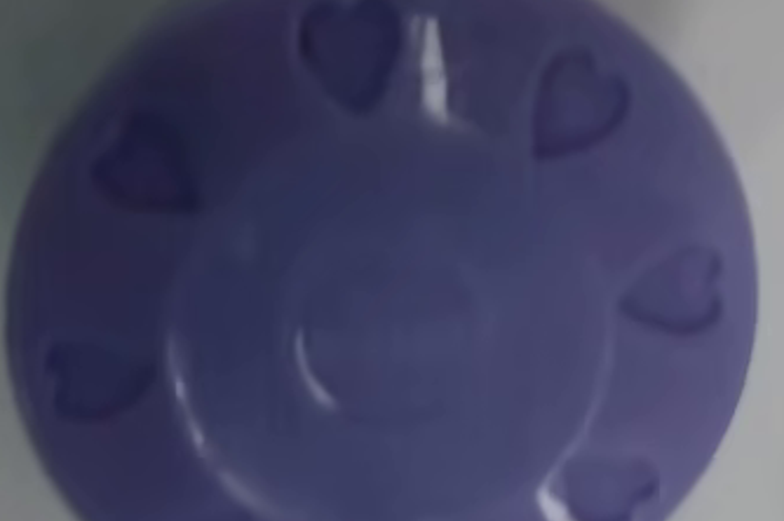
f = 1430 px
Sideways adjustment for the lavender-purple jar at (381, 317)?
Answer:
0.6 centimetres to the right
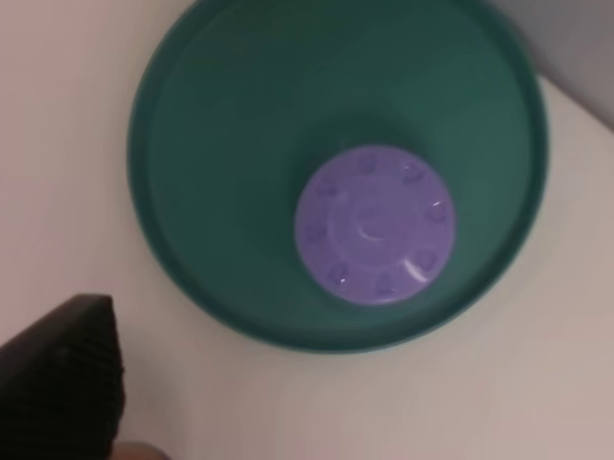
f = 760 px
Sideways adjustment for the plate at (223, 108)?
Answer:
8.3 centimetres to the left
